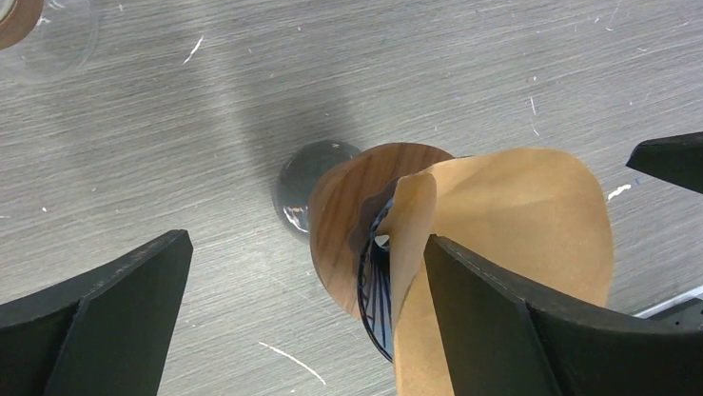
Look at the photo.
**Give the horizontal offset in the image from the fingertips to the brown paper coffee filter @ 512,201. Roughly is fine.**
right by 8 cm

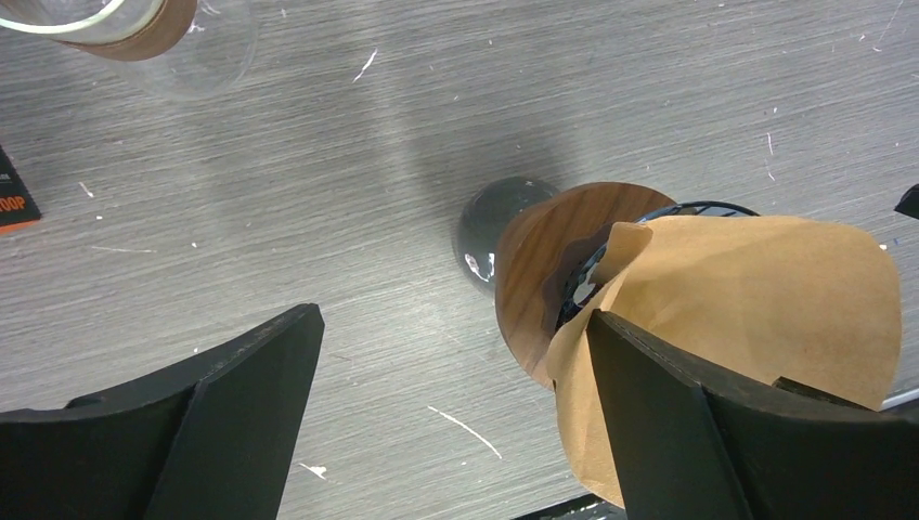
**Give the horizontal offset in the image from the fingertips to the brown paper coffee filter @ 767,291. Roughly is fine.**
right by 10 cm

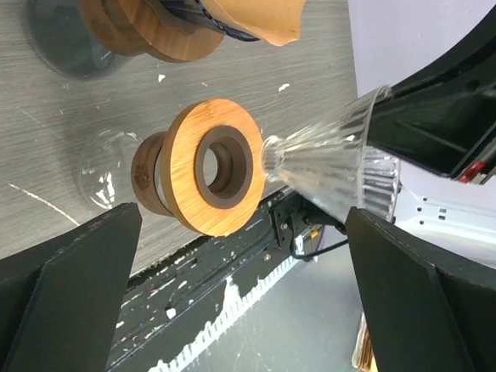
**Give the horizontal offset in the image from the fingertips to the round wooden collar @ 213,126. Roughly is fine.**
left by 2 cm

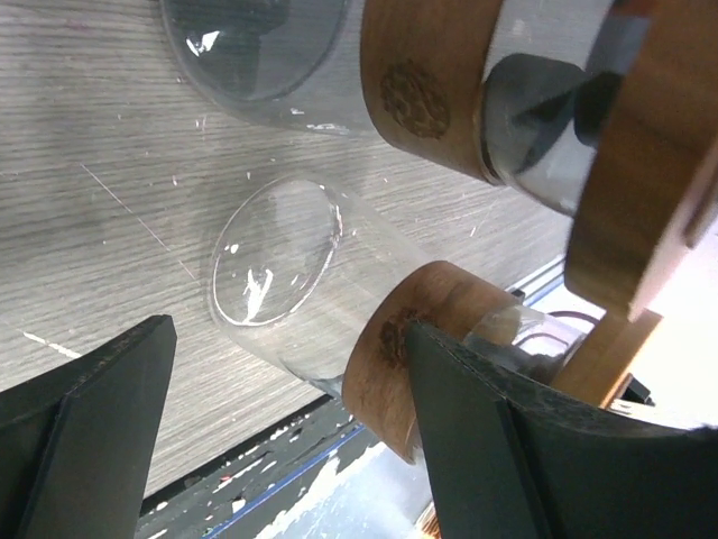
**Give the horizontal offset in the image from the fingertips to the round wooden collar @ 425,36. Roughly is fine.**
right by 3 cm

